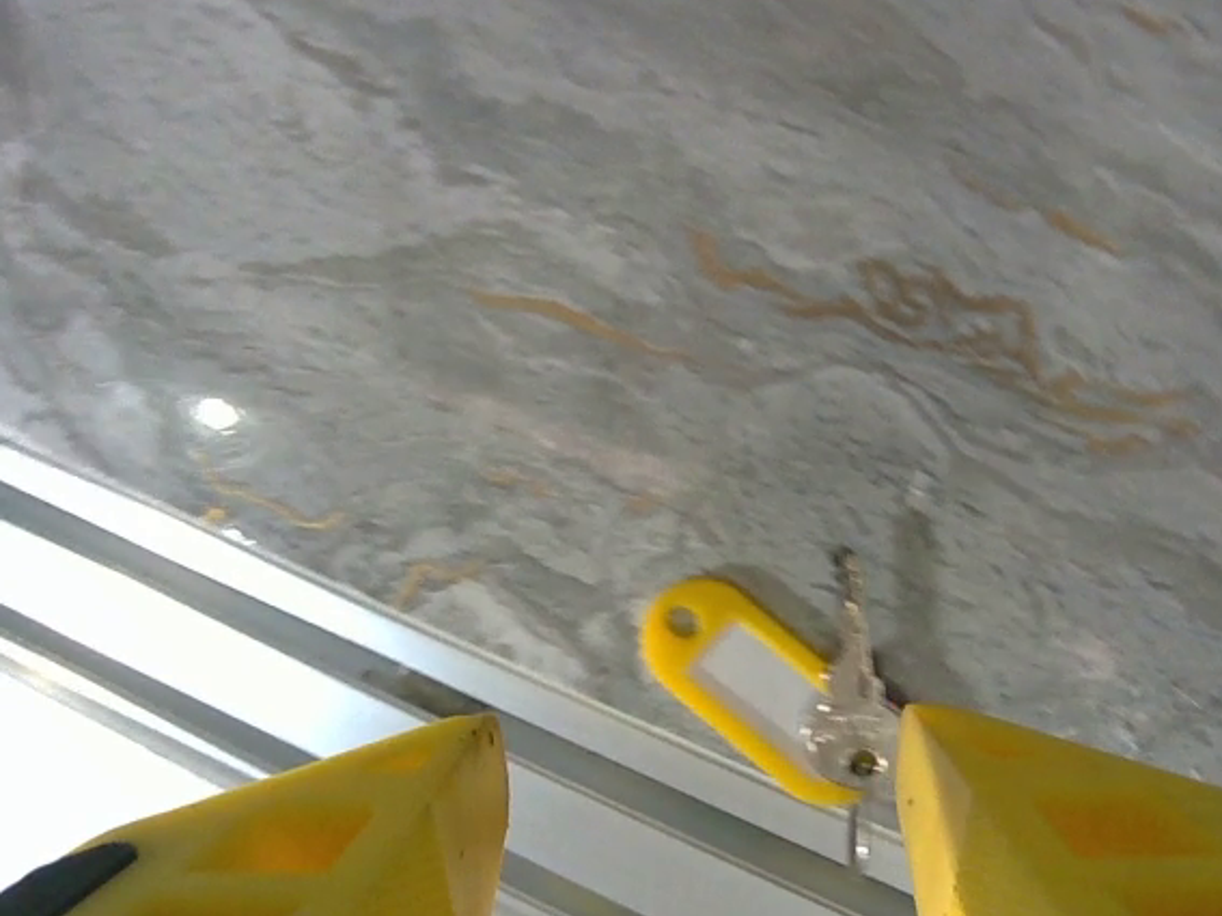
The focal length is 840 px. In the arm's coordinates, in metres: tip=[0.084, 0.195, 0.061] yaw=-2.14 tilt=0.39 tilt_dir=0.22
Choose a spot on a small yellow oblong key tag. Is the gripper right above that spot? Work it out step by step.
Small yellow oblong key tag: pixel (744, 682)
Where the gripper would land: (783, 598)
Error right in the image ~ -0.006 m
Error up in the image ~ -0.016 m
Image right, in the arm's axes = (cos(yaw), sin(yaw)) = (cos(-2.14), sin(-2.14)) = (-0.539, -0.842)
Image up, in the arm's axes = (-sin(yaw), cos(yaw)) = (0.842, -0.539)
Move = error right * image right + error up * image up = -0.006 * (-0.539, -0.842) + (-0.016) * (0.842, -0.539) = (-0.010, 0.014) m
New position = tip + move = (0.084, 0.195) + (-0.010, 0.014) = (0.074, 0.209) m
Length of the move = sqrt((-0.010)**2 + 0.014**2) = 0.017 m
Lined up (within 0.02 m)? 0.017 < 0.02, so yes
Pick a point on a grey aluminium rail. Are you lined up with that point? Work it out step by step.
Grey aluminium rail: pixel (261, 608)
Where the gripper would land: (783, 598)
Error right in the image ~ -0.107 m
Error up in the image ~ -0.011 m
Image right, in the arm's axes = (cos(yaw), sin(yaw)) = (cos(-2.14), sin(-2.14)) = (-0.539, -0.842)
Image up, in the arm's axes = (-sin(yaw), cos(yaw)) = (0.842, -0.539)
Move = error right * image right + error up * image up = -0.107 * (-0.539, -0.842) + (-0.011) * (0.842, -0.539) = (0.048, 0.096) m
New position = tip + move = (0.084, 0.195) + (0.048, 0.096) = (0.132, 0.291) m
Length of the move = sqrt(0.048**2 + 0.096**2) = 0.107 m
Lined up (within 0.02 m)? 0.107 >= 0.02, so no
